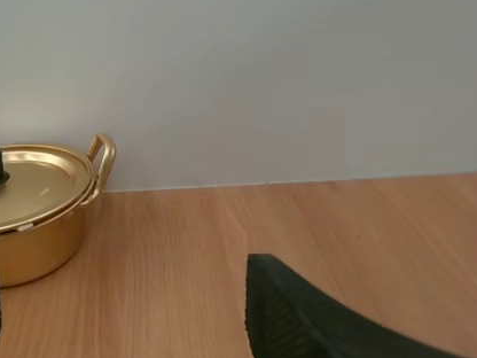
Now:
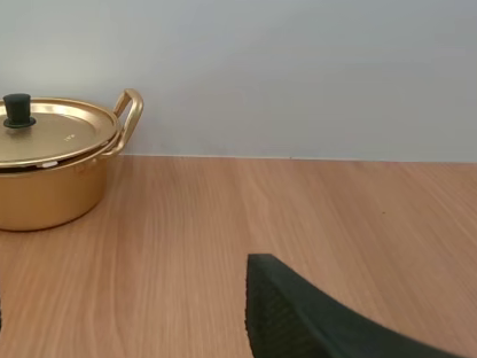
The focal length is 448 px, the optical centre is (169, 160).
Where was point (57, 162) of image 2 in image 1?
[33, 223]
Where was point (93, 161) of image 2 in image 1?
[70, 213]
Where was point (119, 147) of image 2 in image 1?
[95, 194]
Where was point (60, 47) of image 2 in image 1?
[29, 94]
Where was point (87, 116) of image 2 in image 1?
[61, 162]
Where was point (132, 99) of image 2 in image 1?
[104, 144]
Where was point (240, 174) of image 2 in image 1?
[217, 206]
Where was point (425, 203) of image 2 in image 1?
[398, 223]
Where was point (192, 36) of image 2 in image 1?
[159, 74]
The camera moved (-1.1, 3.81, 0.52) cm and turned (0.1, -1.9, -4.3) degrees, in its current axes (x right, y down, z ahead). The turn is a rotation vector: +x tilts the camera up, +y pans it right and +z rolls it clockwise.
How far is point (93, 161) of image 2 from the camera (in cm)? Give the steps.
In image 1: (70, 213)
Lens distortion: small
Without the rotation = (70, 213) rotated by (-0.1, 1.9, 4.3) degrees = (82, 206)
Shift in y = 206 − 161 = 45 px
Pixels from centre = 206 − 160 = 46 px
Depth = (focal length × move down − pixels from centre × move ahead) / shift = (448 × 3.81 − 46 × 0.52) / 45 = (1706.88 − 23.92) / 45 = 1682.96 / 45 = 37.4 cm
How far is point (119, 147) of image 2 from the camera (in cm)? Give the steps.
In image 1: (95, 194)
Lens distortion: small
Without the rotation = (95, 194) rotated by (-0.1, 1.9, 4.3) degrees = (108, 190)
Shift in y = 190 − 147 = 43 px
Pixels from centre = 190 − 160 = 30 px
Depth = (focal length × move down − pixels from centre × move ahead) / shift = (448 × 3.81 − 30 × 0.52) / 43 = (1706.88 − 15.6) / 43 = 1691.28 / 43 = 39.3 cm
